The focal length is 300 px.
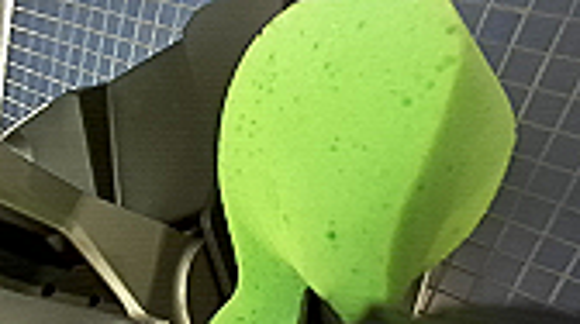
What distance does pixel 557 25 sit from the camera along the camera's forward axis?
0.449 m

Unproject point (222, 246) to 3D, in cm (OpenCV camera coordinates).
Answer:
(-5.5, 7.6, 28.0)

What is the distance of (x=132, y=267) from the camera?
22.6 centimetres

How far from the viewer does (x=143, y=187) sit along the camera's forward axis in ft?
1.394

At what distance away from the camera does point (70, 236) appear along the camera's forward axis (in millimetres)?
209

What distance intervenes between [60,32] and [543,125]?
1.104 meters

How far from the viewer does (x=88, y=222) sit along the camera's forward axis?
0.217 m

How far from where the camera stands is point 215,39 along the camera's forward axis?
1.154 feet

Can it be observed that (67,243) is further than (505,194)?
No

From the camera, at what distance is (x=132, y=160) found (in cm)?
43.2

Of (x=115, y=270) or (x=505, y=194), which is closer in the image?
(x=115, y=270)

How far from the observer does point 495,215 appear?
51.3 cm

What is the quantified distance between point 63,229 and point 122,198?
0.244 m

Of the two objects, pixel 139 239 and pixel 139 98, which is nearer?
pixel 139 239

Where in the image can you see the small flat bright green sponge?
[364, 156]

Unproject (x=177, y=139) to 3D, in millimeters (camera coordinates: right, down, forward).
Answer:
(-141, -34, 408)

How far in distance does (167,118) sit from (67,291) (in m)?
0.254

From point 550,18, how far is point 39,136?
795mm
